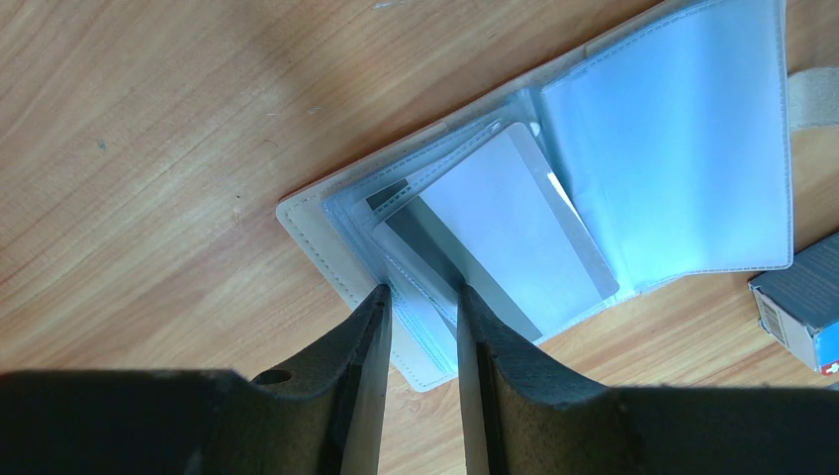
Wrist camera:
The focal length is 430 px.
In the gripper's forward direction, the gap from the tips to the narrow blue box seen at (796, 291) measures 12 mm.
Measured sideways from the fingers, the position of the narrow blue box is 151 mm to the right.
